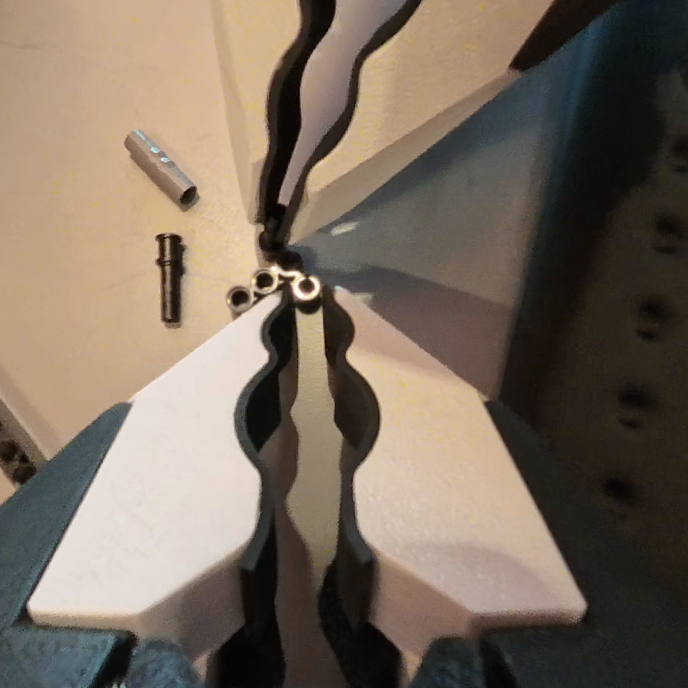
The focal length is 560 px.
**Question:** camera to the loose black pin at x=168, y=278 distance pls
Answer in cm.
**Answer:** Depth: 14.9cm.

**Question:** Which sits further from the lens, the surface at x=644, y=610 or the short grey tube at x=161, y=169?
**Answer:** Farther: the short grey tube at x=161, y=169

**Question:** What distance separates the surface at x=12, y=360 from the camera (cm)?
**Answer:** It's roughly 14.9cm from the lens.

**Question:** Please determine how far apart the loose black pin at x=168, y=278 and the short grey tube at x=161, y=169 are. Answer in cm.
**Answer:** Looks like 3.2cm.

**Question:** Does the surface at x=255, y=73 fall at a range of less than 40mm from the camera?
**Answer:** Nope.

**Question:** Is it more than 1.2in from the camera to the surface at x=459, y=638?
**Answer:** Yep.

